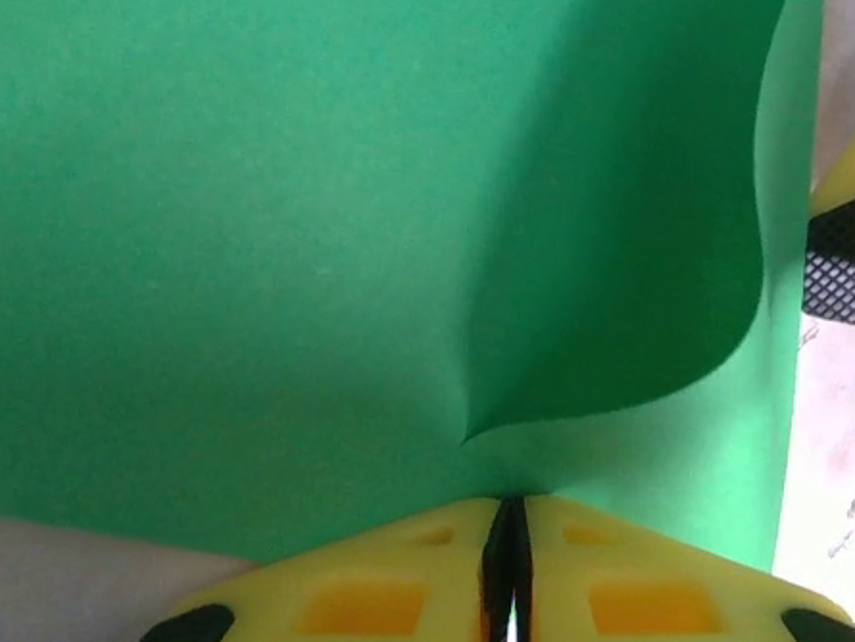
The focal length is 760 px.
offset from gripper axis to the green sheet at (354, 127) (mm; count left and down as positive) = 13, -54
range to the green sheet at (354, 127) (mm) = 64
